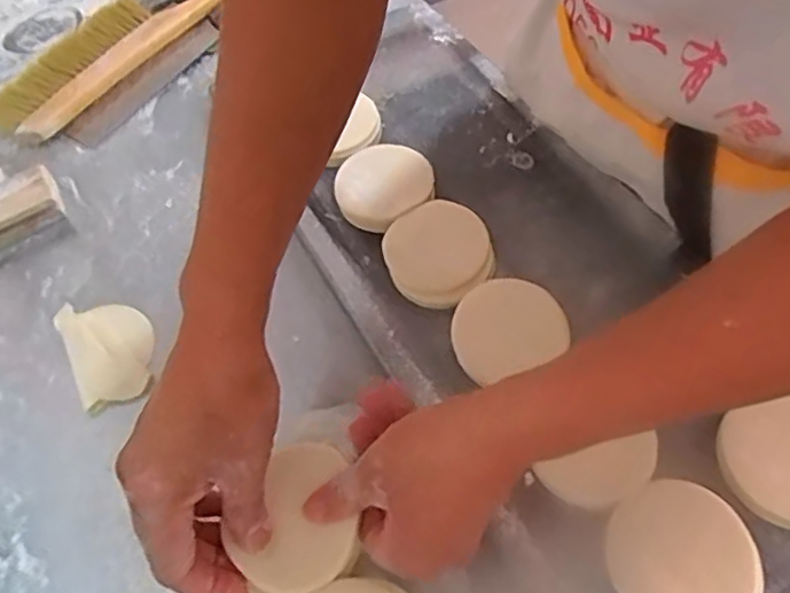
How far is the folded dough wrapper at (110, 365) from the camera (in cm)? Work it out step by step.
Edge pixels: (103, 305), (102, 407)
Actual size: about 8.4 cm
Size in the image = sqrt((103 - 102)^2 + (407 - 305)^2) = 102 px
Focal length: about 680 px
Distance from the camera = focal length * actual size / size in the image = 680 * 8.4 / 102 = 56.0 cm
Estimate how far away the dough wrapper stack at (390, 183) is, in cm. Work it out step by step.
Edge pixels: (342, 214), (424, 155)
Actual size: about 9.1 cm
Size in the image = sqrt((424 - 342)^2 + (214 - 155)^2) = 101 px
Distance from the camera = focal length * actual size / size in the image = 680 * 9.1 / 101 = 61.3 cm
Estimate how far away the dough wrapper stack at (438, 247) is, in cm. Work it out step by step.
Edge pixels: (381, 252), (493, 252)
Actual size: about 9.2 cm
Size in the image = 493 - 381 = 112 px
Distance from the camera = focal length * actual size / size in the image = 680 * 9.2 / 112 = 55.9 cm
